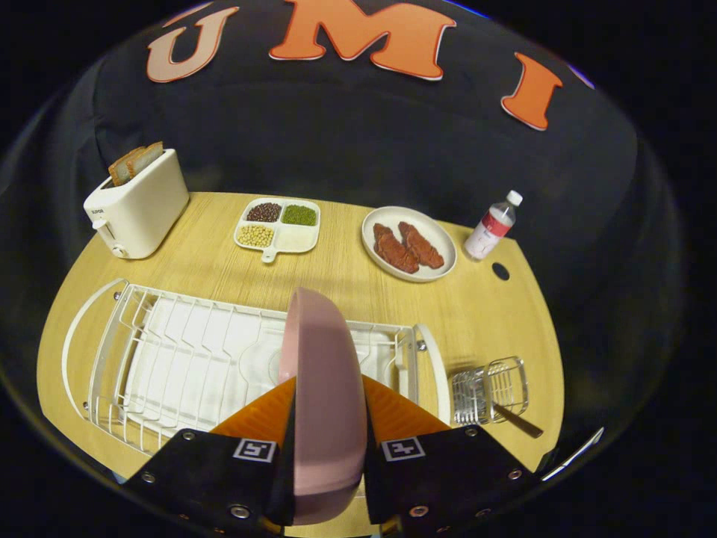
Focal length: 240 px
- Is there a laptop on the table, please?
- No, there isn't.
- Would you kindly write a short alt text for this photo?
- A gripper holds a pink dish above a white dish rack on a wooden table set with food and kitchen items.
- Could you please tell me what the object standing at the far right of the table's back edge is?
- A plastic bottle
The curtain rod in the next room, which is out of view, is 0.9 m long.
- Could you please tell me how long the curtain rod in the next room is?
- The curtain rod in the next room is 0.9 m long.
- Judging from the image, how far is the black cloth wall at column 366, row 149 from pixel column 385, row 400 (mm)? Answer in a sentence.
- The real-world distance between the black cloth wall at column 366, row 149 and pixel column 385, row 400 is approximately 510 mm.
